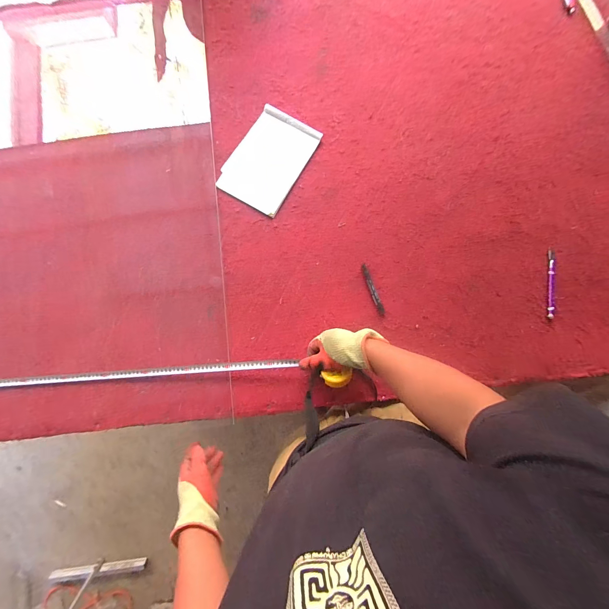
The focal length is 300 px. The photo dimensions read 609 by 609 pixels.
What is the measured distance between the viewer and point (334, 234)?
2.505 feet

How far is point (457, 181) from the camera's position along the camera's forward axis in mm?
779

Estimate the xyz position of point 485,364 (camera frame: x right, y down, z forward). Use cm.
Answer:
(43.0, 14.2, 70.9)

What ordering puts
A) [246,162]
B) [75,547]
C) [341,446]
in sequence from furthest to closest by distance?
[75,547]
[246,162]
[341,446]

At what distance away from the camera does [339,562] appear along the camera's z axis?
26.0 centimetres

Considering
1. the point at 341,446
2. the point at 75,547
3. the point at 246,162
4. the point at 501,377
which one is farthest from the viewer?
the point at 75,547

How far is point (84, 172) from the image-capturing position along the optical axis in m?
0.805

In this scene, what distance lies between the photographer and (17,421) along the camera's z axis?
27.18 inches

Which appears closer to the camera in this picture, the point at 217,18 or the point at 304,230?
the point at 304,230

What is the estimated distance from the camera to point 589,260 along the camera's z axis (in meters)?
0.747

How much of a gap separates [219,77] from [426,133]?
1.952 ft

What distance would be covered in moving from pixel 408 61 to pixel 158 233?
829mm

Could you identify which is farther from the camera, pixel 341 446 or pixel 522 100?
pixel 522 100

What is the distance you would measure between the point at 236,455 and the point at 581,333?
1.430 m

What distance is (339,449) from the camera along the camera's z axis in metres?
0.398

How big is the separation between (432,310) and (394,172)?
1.222ft

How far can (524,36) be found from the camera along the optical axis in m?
0.882

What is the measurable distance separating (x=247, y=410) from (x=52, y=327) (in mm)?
520

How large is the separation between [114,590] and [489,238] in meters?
2.151

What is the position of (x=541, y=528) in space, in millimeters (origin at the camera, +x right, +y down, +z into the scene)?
(153, 145, 193)

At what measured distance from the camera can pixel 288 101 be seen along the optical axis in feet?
2.699

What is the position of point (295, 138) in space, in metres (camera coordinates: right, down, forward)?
(-0.024, -0.442, 0.794)

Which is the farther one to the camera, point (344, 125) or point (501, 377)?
point (344, 125)
